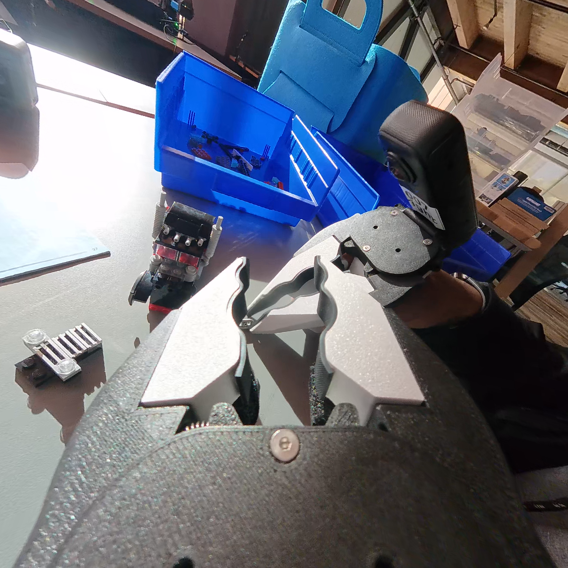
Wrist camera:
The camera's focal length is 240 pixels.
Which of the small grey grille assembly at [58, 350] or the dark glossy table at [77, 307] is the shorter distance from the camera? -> the small grey grille assembly
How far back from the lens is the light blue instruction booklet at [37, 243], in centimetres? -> 17.1 centimetres
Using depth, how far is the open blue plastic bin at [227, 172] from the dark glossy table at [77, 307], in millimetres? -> 199 millimetres
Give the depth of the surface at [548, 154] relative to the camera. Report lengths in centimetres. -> 463.8 centimetres
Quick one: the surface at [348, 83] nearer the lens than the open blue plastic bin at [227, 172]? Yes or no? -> no
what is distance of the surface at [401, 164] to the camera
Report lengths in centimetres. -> 13.7 centimetres
